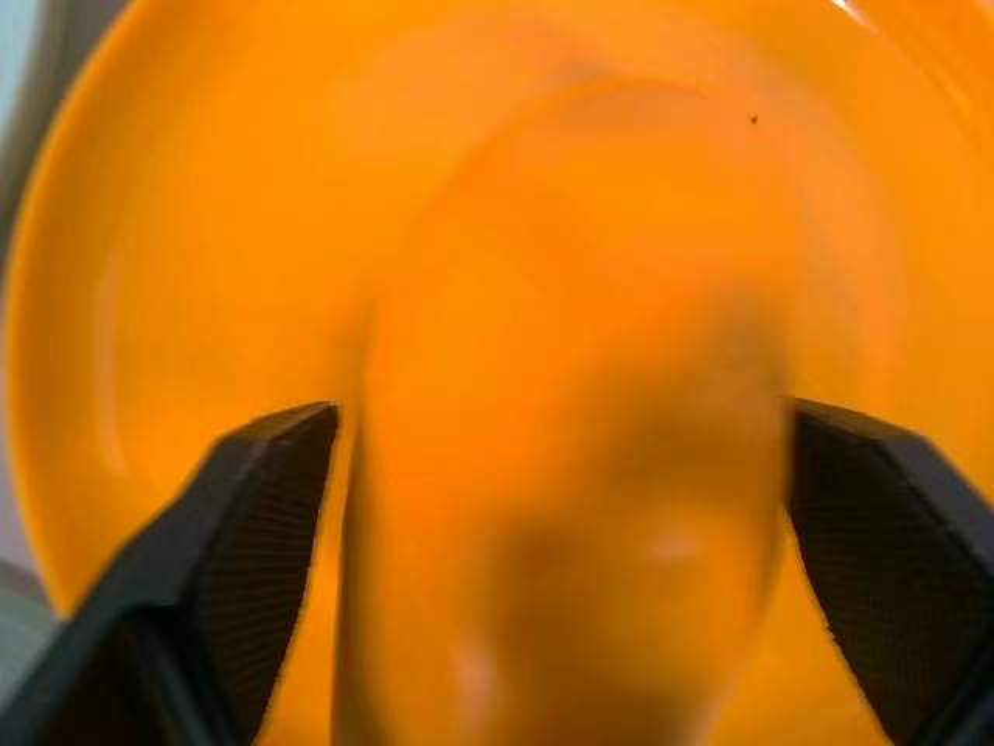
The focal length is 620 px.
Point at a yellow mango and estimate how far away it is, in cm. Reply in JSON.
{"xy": [576, 420], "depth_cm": 7.2}
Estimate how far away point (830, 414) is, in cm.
7.8
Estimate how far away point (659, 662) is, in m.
0.070
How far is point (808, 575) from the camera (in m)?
0.078
